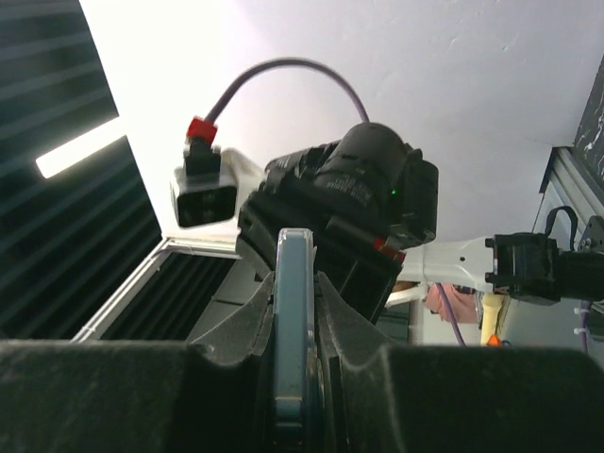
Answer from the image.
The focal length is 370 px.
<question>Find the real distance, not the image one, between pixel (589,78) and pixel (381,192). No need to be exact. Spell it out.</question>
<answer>fifty-four centimetres</answer>
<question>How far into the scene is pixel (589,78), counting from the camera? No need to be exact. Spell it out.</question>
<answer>fifty-seven centimetres</answer>
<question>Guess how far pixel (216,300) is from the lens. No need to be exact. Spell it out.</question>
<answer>three hundred seventy-eight centimetres</answer>
